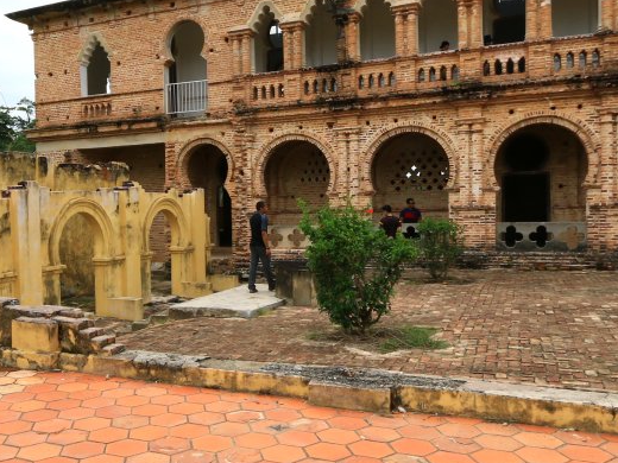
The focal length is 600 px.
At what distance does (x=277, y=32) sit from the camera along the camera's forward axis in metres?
19.4

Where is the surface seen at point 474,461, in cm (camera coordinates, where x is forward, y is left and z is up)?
(373, -92, -133)

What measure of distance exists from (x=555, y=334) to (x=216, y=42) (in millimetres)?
12809

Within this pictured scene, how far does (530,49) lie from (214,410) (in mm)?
13611

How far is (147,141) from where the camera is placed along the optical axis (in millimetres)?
17973

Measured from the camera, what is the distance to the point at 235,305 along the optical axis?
10474mm

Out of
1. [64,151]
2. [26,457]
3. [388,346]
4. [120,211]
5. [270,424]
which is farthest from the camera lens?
[64,151]

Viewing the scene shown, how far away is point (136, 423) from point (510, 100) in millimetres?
13440

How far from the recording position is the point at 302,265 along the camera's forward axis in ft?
38.3

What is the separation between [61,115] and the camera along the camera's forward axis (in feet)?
61.0

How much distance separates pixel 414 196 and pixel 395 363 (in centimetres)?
1169

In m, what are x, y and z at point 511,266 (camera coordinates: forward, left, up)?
(15.16, -4.55, -0.81)

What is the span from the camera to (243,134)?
56.0 feet

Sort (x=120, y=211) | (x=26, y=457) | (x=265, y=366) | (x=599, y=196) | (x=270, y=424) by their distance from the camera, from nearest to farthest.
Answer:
(x=26, y=457), (x=270, y=424), (x=265, y=366), (x=120, y=211), (x=599, y=196)

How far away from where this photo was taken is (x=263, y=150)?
17.0 meters

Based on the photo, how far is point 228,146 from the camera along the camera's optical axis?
17213 millimetres

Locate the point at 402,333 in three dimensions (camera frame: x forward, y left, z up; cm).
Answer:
(823, -114, -132)

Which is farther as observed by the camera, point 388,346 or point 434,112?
point 434,112

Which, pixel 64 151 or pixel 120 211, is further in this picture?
pixel 64 151

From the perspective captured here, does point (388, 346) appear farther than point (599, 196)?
No

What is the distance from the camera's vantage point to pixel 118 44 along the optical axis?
18.1 meters

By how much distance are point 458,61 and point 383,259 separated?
9.37 m

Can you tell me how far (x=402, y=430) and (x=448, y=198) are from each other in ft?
41.3
